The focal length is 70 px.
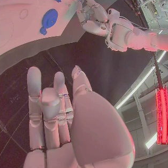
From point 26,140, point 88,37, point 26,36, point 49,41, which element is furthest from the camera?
point 88,37

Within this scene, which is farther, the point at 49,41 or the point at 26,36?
the point at 49,41

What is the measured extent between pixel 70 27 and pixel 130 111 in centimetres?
312.8

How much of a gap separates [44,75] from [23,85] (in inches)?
9.84

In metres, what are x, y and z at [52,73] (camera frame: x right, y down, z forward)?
(-0.384, -0.113, 0.838)

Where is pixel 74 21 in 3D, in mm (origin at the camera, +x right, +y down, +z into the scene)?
(-53, -294, 366)

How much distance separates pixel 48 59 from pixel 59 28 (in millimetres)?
602

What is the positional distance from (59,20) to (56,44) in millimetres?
166

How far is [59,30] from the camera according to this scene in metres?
0.325

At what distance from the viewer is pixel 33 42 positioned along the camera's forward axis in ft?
0.725

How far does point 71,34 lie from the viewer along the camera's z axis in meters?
0.495

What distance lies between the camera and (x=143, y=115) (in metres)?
1.766

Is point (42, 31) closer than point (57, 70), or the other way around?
point (42, 31)

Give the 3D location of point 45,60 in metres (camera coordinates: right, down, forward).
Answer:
(-0.462, -0.244, 0.786)

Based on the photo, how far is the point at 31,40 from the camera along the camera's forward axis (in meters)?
0.204

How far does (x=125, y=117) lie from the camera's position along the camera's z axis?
8.382 ft

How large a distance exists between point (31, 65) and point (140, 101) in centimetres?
335.9

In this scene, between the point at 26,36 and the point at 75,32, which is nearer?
the point at 26,36

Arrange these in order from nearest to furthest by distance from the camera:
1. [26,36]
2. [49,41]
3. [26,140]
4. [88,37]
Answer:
[26,36] → [49,41] → [26,140] → [88,37]

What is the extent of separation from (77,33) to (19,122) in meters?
0.814

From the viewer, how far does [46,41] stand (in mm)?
298

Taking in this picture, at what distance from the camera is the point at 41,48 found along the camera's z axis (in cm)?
29.9

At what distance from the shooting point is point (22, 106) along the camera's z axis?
511mm
